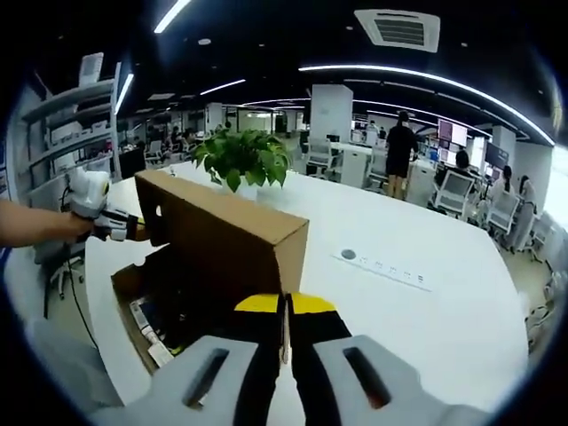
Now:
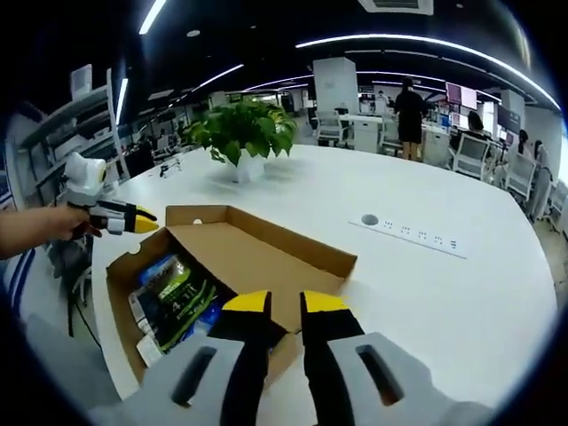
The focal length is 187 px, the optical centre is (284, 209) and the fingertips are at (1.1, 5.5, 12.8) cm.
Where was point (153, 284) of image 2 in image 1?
[156, 295]
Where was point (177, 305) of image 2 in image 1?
[183, 316]
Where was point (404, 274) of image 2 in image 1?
[373, 302]
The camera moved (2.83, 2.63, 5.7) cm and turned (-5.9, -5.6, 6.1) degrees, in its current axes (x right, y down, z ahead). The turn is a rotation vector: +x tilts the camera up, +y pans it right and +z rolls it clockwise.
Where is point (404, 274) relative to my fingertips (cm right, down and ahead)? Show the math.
Same point in image 1: (373, 302)
Lens distortion: too large to triangulate
Estimated depth ≈ 25.4 cm
Right of the camera ≈ 20.1 cm
Down from the camera ≈ 10.9 cm
From the fingertips = (right, down, depth) - fingertips = (20.1, 10.9, 25.4) - (1.1, 5.5, 12.8) = (19.0, 5.4, 12.6) cm
Between the fingers? no
